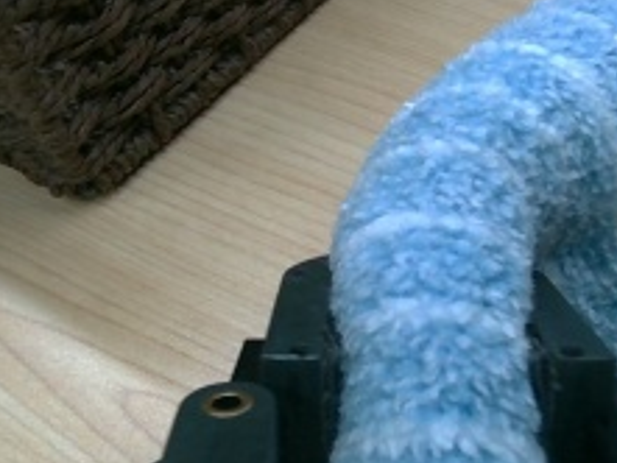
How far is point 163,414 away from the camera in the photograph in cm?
14.5

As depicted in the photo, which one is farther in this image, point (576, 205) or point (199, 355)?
point (199, 355)

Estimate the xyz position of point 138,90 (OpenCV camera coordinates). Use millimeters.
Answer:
(-49, -41, 185)

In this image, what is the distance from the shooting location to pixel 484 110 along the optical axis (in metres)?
0.09

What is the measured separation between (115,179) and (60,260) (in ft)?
0.10

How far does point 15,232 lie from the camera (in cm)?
18.2

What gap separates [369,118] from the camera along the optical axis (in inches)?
8.00

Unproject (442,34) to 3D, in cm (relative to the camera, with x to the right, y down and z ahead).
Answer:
(5.1, -7.4, 22.9)

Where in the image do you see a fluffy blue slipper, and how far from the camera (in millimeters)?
(607, 143), 90 millimeters

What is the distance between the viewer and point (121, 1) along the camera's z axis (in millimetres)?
169

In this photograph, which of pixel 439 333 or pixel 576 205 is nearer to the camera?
pixel 439 333

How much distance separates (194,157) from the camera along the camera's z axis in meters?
0.20

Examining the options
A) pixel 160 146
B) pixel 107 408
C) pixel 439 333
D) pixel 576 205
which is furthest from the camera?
pixel 160 146

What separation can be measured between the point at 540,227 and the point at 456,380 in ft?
0.11

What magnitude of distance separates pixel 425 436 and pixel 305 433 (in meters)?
0.01

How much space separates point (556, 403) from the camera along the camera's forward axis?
0.07 meters

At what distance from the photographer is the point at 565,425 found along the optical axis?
70 millimetres

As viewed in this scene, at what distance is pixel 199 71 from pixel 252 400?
153 mm
